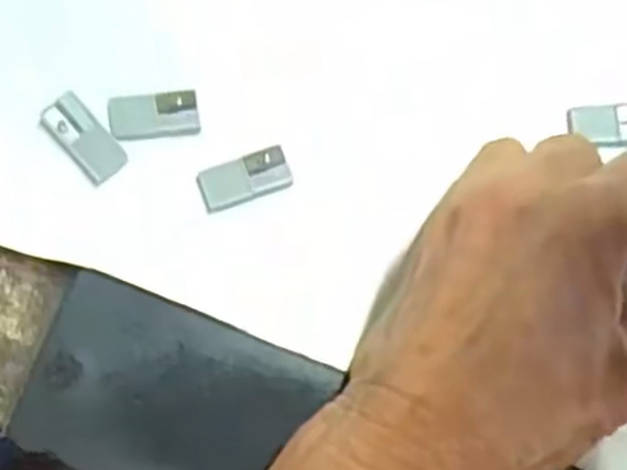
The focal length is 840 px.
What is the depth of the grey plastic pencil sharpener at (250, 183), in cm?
25.8
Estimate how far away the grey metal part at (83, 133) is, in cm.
25.7
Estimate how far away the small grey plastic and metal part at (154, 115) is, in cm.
26.0
